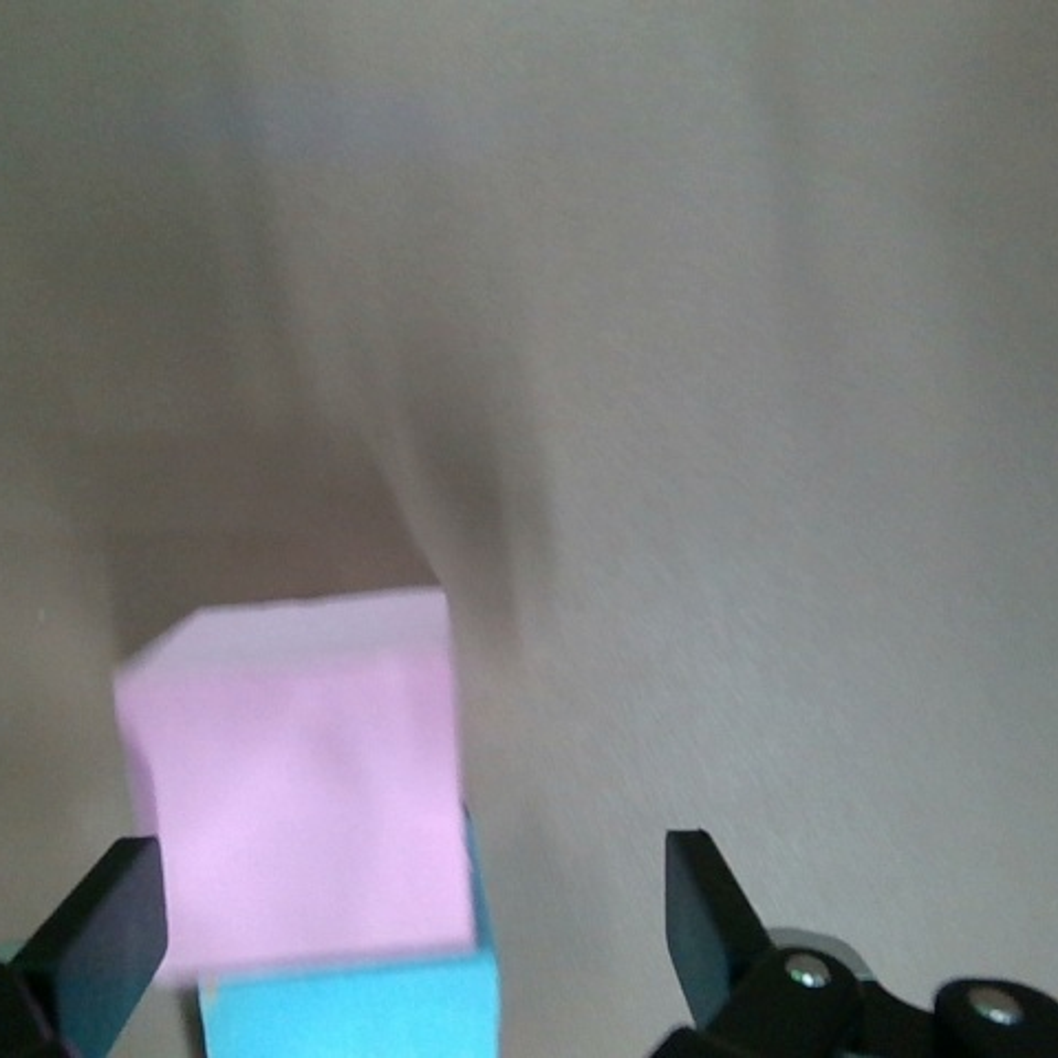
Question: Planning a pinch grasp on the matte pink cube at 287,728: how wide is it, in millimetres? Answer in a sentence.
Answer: The matte pink cube at 287,728 is approximately 59 mm in width.

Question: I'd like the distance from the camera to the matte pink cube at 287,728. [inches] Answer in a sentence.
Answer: Seen from the camera, the matte pink cube at 287,728 lies at a depth of 6.1 in.

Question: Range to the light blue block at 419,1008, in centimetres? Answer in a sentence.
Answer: Relative to the camera, the light blue block at 419,1008 sits at a depth of 16.5 cm.

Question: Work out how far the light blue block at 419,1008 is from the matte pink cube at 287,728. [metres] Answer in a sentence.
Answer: Measured point to point, the light blue block at 419,1008 and the matte pink cube at 287,728 are 0.063 m apart.

